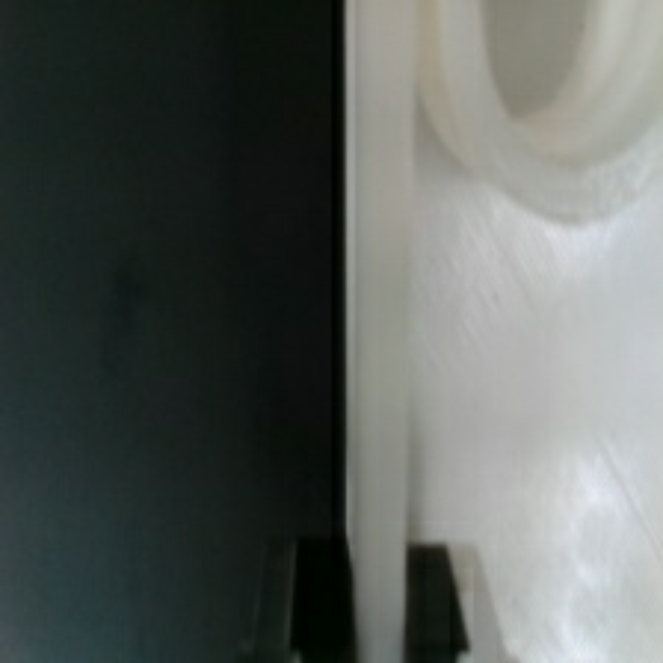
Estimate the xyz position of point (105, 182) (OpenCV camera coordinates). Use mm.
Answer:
(-42, -15, 85)

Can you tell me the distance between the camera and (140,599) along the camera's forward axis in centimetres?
9.9

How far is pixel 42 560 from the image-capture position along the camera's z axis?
0.10m

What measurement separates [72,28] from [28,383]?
3.9cm

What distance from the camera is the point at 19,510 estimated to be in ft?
0.31

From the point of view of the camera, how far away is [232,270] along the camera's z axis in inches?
3.48

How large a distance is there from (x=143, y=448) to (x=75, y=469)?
0.046 ft

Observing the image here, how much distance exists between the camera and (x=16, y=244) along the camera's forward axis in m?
0.09

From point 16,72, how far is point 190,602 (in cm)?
6.5

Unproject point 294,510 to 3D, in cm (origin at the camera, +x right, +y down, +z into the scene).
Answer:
(-0.9, 2.3, 10.5)

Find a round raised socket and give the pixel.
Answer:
(549, 113)

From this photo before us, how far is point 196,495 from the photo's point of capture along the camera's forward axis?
0.10 metres

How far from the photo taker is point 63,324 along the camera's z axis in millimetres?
89

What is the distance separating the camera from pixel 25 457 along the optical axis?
0.306ft

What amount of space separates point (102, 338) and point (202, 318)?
0.063 feet
